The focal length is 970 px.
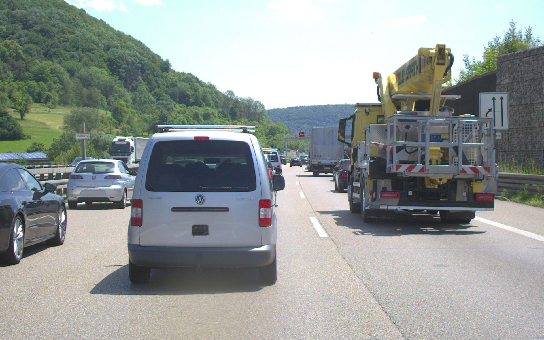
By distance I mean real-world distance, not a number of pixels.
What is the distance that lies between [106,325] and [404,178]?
11.1 meters

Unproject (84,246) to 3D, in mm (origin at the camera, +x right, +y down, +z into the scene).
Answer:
(-3109, 1331, 16257)

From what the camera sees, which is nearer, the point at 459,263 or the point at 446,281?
the point at 446,281

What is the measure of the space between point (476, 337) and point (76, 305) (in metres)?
4.13

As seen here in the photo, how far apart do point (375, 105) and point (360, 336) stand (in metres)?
18.8

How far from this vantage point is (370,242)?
684 inches

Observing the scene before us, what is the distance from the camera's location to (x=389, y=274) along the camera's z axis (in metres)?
12.5

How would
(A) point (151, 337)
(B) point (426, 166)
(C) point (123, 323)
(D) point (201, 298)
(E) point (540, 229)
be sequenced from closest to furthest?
1. (A) point (151, 337)
2. (C) point (123, 323)
3. (D) point (201, 298)
4. (B) point (426, 166)
5. (E) point (540, 229)

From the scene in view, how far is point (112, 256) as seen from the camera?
579 inches

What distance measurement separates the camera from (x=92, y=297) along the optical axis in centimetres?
1048

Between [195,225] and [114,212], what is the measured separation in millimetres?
15616

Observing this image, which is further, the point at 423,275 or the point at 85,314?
the point at 423,275

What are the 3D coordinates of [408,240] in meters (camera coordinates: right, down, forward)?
(2.55, 1.35, 17.93)

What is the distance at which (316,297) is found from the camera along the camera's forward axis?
1052 centimetres

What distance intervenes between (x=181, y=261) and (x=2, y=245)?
324 cm

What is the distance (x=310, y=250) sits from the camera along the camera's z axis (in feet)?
51.5

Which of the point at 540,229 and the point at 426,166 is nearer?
the point at 426,166

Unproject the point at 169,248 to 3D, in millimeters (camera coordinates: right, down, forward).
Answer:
(-1093, 882, 10544)

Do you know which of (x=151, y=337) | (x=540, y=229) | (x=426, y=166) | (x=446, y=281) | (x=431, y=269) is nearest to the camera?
(x=151, y=337)

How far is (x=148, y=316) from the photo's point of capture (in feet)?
30.8

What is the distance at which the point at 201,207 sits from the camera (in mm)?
10540

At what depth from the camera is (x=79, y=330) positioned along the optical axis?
8.55m

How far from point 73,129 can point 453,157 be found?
24.4 m
